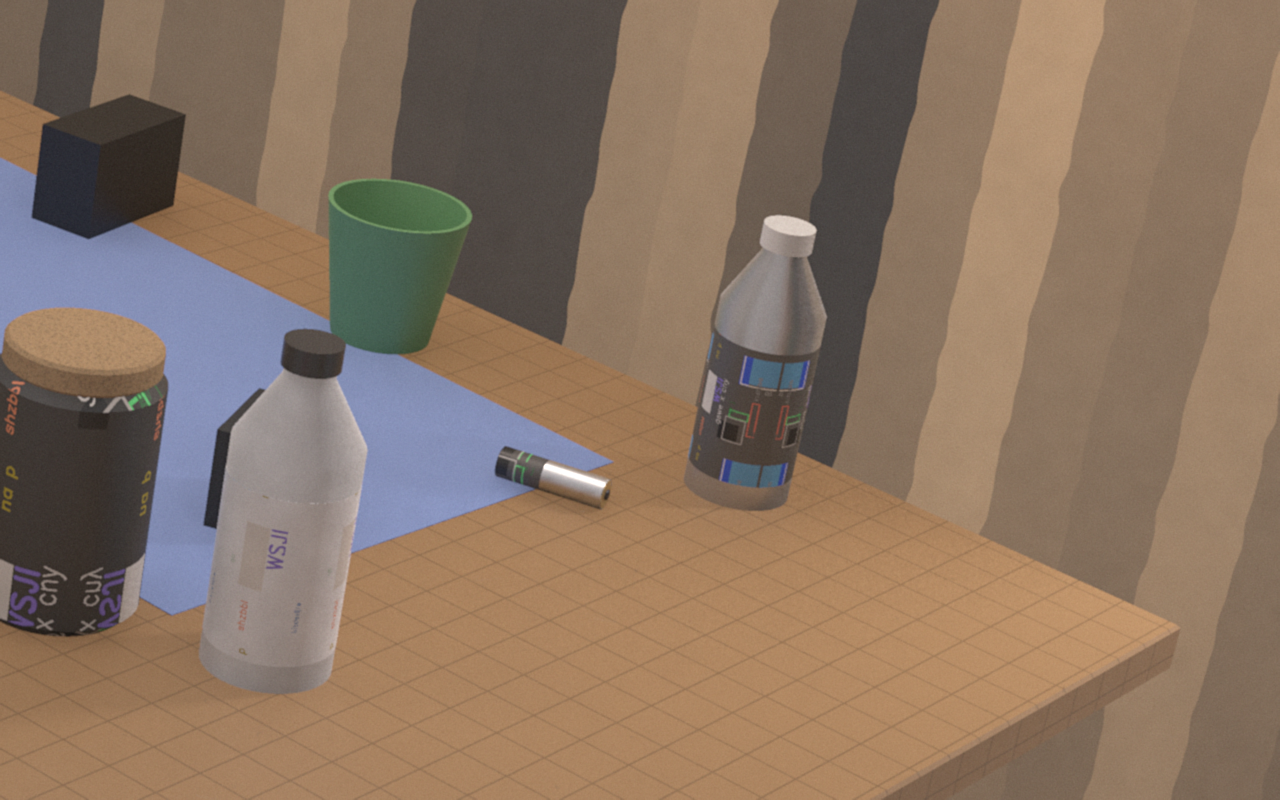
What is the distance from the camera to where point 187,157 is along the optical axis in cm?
271.6

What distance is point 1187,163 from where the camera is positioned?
2.21 m

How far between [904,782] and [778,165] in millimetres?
715

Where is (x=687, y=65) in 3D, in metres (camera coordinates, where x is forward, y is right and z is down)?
(2.421, 0.032, -0.228)

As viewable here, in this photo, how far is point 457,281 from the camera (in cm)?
258.4

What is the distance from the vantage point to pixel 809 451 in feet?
7.98

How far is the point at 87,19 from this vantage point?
2.75m

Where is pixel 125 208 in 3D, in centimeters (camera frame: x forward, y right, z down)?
(226.7, -32.9, -12.2)

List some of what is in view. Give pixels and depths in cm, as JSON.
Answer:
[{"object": "bottle", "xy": [286, 526], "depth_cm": 170.2}, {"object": "cup", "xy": [391, 261], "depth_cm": 212.0}]

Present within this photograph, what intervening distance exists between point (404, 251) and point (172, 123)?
0.25 m

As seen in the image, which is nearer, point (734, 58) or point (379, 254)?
point (379, 254)

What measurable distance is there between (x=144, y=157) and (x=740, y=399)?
18.79 inches

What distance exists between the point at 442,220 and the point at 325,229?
48.0 cm

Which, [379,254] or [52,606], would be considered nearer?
[52,606]

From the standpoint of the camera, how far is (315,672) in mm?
1746

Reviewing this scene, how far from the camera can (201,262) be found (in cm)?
223.8

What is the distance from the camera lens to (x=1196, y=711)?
229.5 cm

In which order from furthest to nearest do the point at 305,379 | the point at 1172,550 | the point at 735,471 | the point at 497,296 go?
the point at 497,296, the point at 1172,550, the point at 735,471, the point at 305,379
